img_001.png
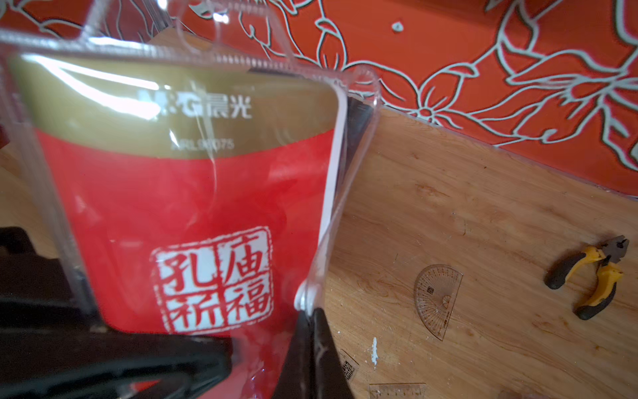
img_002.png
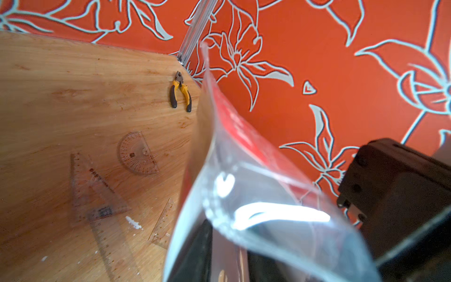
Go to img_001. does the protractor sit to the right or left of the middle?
right
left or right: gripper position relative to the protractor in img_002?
right
